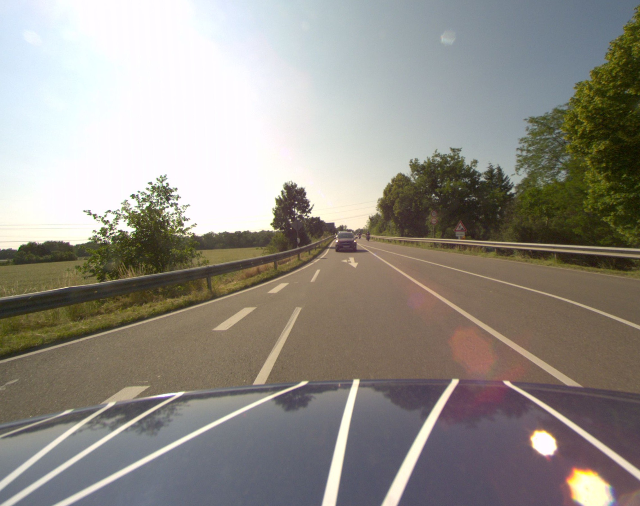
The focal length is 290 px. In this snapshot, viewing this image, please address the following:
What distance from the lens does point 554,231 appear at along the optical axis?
22284 millimetres

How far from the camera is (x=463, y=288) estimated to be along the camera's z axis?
771 centimetres

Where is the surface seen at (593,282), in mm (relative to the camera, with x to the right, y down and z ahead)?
(7704, 864, 7388)

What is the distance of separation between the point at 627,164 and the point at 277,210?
28288 millimetres

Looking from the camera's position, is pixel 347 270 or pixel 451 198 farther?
pixel 451 198

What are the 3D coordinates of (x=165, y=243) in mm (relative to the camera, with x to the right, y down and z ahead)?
(-5757, -387, 11979)

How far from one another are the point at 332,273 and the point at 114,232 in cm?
797

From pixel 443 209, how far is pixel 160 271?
2212 cm

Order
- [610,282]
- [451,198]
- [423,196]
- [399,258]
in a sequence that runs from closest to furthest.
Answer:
[610,282] < [399,258] < [451,198] < [423,196]

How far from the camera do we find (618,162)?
27.3ft

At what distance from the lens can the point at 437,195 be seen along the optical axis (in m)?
26.0

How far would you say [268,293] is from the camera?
8.65m

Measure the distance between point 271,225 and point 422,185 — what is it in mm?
17062

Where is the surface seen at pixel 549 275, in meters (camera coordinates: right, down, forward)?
(7.81, 0.77, 9.07)

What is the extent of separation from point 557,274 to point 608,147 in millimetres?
4270

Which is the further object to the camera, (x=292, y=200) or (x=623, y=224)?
(x=292, y=200)

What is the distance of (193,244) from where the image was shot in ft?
43.0

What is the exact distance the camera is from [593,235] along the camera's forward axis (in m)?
19.2

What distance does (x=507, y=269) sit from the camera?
1063 centimetres

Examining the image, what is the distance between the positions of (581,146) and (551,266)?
180 inches

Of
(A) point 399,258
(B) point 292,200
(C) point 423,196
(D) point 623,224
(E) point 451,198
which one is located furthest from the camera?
(B) point 292,200

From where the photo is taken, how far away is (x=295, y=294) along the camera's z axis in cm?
810

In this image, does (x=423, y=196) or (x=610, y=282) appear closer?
(x=610, y=282)
